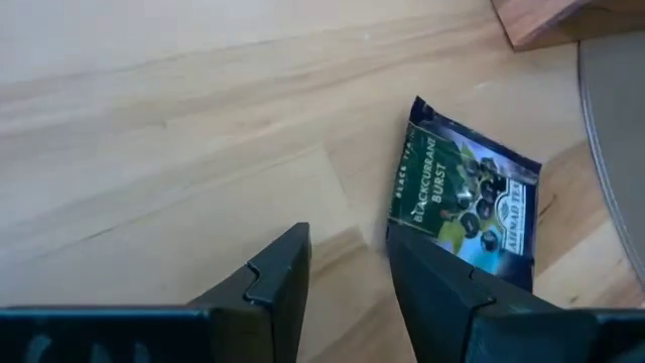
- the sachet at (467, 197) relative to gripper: Right by 0.048 m; up by 0.005 m; forward by 0.027 m
